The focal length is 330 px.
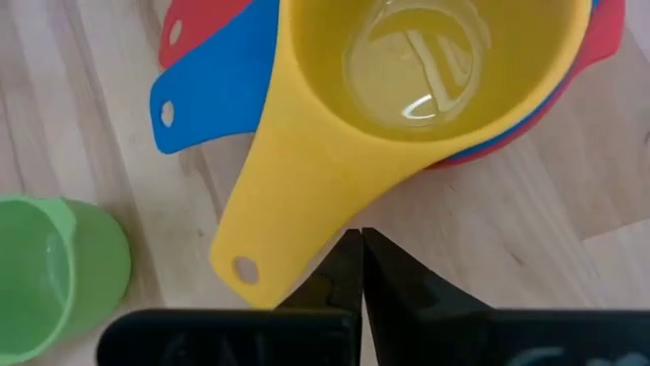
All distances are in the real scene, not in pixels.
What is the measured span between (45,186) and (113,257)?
8.1 cm

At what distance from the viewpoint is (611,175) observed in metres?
0.123

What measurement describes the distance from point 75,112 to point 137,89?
0.045 metres

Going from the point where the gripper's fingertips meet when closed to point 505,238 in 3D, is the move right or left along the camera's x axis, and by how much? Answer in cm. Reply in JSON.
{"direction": "right", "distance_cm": 6.1}

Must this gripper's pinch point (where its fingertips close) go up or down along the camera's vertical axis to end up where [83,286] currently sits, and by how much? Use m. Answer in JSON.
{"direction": "down", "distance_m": 0.024}

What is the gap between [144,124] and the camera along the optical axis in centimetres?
17.7

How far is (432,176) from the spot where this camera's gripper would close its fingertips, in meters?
0.051

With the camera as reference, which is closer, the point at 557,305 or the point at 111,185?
the point at 557,305

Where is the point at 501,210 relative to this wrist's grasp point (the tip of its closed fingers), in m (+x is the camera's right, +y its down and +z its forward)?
(0.060, -0.009, 0.023)

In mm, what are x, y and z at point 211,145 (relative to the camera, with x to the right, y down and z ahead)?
(-57, -20, 166)

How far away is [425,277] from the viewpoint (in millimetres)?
71

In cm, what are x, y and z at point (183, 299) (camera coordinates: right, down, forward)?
(-7.2, 5.7, 16.5)

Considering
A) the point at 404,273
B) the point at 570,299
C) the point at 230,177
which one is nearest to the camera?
the point at 404,273

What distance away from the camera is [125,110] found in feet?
0.594

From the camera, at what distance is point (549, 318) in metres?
0.035

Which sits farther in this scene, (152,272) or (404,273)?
(152,272)

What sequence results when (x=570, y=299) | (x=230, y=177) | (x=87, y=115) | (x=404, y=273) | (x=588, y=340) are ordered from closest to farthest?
1. (x=588, y=340)
2. (x=404, y=273)
3. (x=570, y=299)
4. (x=230, y=177)
5. (x=87, y=115)

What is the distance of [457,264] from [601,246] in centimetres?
5.2

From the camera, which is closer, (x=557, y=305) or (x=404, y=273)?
(x=404, y=273)

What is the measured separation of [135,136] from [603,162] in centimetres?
21.7

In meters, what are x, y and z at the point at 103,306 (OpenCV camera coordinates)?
(-0.104, 0.056, 0.153)

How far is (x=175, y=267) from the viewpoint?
0.168 metres

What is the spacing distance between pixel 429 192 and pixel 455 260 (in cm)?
3.0

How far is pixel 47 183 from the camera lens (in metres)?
0.192

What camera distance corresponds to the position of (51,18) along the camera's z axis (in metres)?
0.199

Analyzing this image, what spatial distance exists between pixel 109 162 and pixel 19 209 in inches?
1.75

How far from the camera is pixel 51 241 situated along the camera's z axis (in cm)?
17.6
